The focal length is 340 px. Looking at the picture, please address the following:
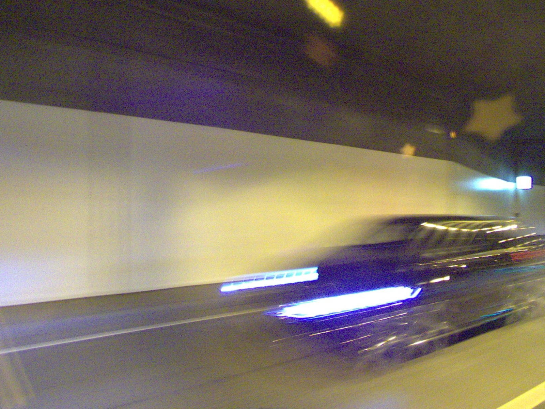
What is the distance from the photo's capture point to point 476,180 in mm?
13167

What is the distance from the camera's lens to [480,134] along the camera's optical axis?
13674 mm

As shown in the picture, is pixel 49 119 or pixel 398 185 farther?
pixel 398 185

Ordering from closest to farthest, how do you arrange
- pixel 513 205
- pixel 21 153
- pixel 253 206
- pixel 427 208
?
pixel 21 153 < pixel 253 206 < pixel 427 208 < pixel 513 205

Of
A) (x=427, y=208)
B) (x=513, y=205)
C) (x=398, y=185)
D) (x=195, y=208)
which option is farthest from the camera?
(x=513, y=205)

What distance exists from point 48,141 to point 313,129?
195 inches

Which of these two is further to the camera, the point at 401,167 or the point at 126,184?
the point at 401,167

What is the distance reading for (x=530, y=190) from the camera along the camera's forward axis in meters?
19.4

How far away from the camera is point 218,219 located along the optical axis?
20.3 ft

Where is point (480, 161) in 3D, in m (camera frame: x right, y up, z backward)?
(8.36, 1.67, -13.65)

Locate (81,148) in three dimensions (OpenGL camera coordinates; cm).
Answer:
(-285, 81, -498)

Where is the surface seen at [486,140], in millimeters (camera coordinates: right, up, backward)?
(9185, 2620, -14548)

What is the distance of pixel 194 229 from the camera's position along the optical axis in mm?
5950

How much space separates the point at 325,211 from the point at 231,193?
2374 mm

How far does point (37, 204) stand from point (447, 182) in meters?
10.2

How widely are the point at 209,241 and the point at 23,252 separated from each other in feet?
9.01

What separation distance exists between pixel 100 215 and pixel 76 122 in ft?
4.53

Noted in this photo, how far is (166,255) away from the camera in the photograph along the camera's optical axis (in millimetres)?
5633

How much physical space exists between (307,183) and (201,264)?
2.83m

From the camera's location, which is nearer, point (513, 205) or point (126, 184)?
point (126, 184)

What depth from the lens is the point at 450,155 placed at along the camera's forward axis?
10383 millimetres

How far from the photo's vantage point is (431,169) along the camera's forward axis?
9.71m

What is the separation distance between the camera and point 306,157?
7.32 metres
